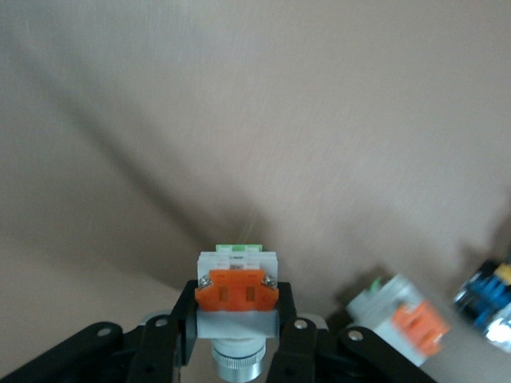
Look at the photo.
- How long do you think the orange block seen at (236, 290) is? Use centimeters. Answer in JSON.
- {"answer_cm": 3.5}
